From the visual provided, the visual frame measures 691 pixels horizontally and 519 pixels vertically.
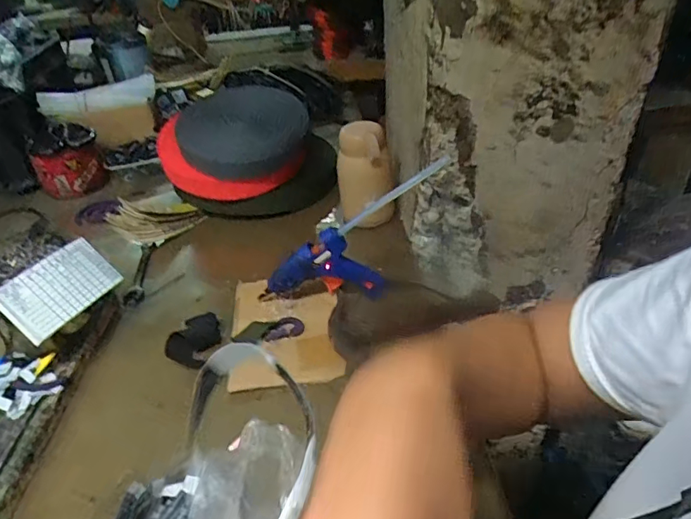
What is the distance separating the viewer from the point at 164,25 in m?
1.425

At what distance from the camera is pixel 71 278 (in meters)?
0.503

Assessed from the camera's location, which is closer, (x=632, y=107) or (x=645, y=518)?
(x=645, y=518)

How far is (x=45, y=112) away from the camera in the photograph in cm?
94.0

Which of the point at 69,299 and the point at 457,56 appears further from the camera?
the point at 69,299

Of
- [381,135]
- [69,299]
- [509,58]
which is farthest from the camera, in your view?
[381,135]

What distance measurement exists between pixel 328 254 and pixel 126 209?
1.116ft

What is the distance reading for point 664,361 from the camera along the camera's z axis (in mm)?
247

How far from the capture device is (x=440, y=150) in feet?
1.656

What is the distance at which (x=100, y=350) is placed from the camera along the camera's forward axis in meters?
0.559

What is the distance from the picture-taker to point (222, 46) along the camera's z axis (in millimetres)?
1593

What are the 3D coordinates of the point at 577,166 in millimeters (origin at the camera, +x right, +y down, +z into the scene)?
(240, -96, 517)

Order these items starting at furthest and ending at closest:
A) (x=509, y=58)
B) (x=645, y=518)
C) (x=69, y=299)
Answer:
(x=69, y=299)
(x=509, y=58)
(x=645, y=518)

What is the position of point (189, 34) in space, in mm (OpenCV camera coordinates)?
(-454, -655, 1452)

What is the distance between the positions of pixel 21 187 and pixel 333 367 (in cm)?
71.2

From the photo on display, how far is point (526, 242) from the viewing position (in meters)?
0.570

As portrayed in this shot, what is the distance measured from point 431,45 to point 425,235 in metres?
0.258

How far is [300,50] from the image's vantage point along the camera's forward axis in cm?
148.6

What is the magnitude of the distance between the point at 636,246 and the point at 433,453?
74.5 centimetres

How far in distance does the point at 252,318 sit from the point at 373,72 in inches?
32.05

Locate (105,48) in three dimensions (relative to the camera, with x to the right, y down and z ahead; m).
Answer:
(-0.508, -0.446, 1.056)

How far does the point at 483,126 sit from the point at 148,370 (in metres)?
0.443

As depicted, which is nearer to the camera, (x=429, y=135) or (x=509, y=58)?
(x=509, y=58)
